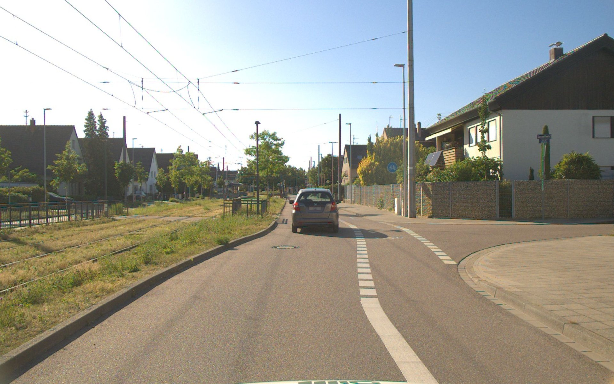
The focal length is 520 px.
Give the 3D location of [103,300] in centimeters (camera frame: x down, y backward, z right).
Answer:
(138, -668, -270)

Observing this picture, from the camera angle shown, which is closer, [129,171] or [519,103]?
[519,103]

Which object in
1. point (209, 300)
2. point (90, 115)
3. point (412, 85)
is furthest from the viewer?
point (90, 115)

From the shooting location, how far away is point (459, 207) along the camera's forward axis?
2693 centimetres

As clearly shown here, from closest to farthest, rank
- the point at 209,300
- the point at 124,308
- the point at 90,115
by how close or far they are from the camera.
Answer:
the point at 124,308
the point at 209,300
the point at 90,115

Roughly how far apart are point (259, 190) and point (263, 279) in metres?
16.5

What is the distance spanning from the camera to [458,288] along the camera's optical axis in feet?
27.2

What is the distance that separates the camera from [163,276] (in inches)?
339

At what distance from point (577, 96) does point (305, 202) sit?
1997 cm

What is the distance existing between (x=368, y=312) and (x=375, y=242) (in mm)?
8272

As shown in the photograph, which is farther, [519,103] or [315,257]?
[519,103]

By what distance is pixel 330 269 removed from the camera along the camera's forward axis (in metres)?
9.92

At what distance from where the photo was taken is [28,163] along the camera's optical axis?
199 feet

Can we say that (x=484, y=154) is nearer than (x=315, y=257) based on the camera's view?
No

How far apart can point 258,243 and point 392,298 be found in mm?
7631

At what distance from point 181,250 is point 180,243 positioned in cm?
156

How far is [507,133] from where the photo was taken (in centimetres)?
2983

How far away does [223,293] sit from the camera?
7580 millimetres

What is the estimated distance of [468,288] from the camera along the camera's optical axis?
27.2ft

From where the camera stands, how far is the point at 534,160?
29.9 meters

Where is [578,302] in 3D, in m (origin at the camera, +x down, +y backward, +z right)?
(1.41, -6.71, 3.47)

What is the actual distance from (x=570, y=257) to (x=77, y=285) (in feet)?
32.3

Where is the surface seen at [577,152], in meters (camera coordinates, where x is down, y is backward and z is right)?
(-2.04, -30.07, 15.46)
